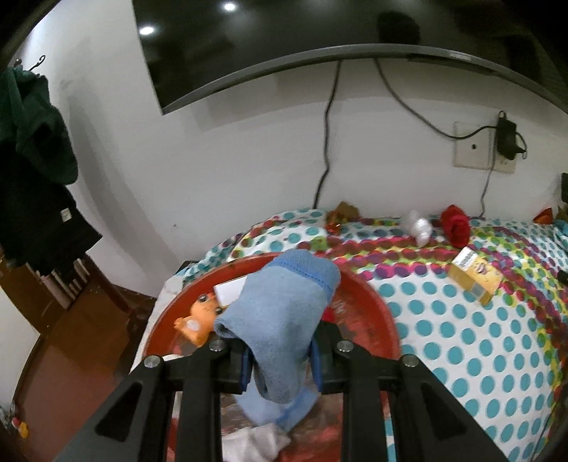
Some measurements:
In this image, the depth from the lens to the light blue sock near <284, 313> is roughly eight centimetres.
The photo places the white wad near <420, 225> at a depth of thirty-one centimetres.
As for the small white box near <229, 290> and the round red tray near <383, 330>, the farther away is the small white box.
